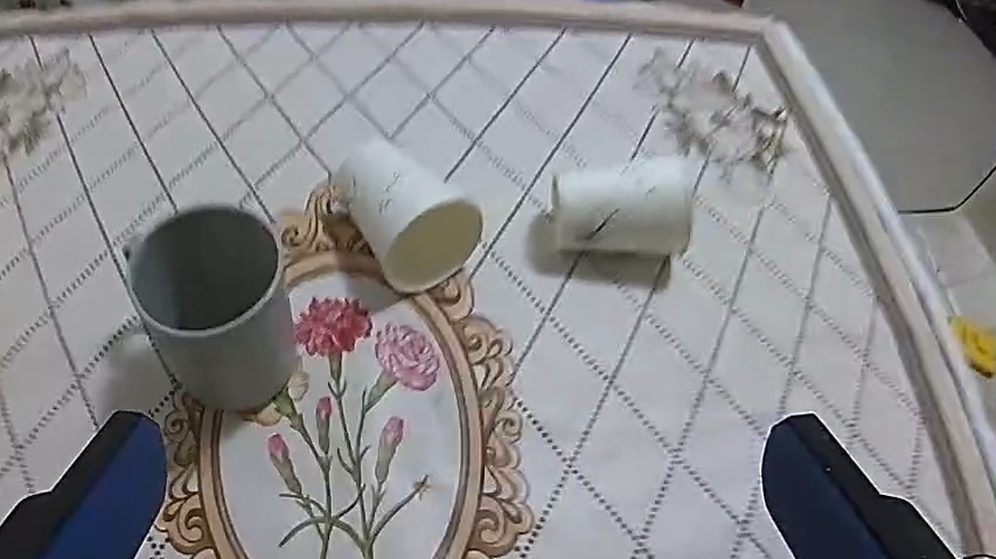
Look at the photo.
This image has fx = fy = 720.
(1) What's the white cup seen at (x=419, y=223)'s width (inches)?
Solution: 2.5 inches
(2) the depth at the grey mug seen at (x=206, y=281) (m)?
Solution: 0.397 metres
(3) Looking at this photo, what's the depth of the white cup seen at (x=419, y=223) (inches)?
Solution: 17.2 inches
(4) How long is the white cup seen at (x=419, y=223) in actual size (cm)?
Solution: 10.4 centimetres
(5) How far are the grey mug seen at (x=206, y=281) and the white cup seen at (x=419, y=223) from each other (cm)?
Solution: 13.3 centimetres
